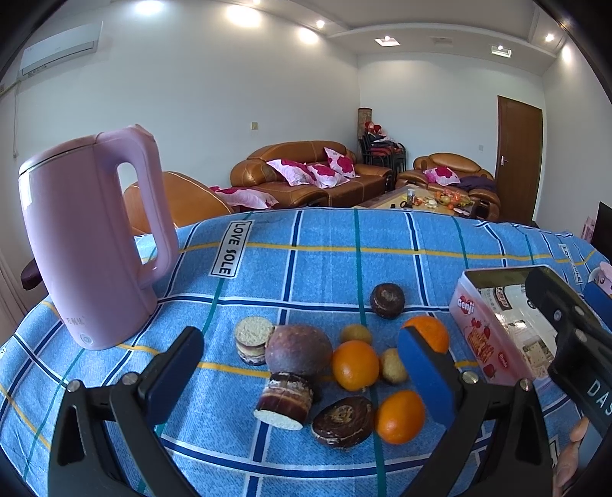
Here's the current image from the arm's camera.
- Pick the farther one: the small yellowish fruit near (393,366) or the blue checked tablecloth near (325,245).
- the blue checked tablecloth
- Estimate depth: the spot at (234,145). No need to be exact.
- 219 centimeters
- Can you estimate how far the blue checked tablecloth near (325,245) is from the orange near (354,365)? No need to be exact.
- 17 centimeters
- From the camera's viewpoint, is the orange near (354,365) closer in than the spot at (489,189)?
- yes
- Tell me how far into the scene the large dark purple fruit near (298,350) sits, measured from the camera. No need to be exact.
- 15 centimeters
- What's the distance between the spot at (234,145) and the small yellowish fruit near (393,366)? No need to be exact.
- 254 centimeters
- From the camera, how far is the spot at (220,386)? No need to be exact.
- 16 centimeters
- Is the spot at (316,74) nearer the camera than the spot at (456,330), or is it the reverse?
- the spot at (456,330)
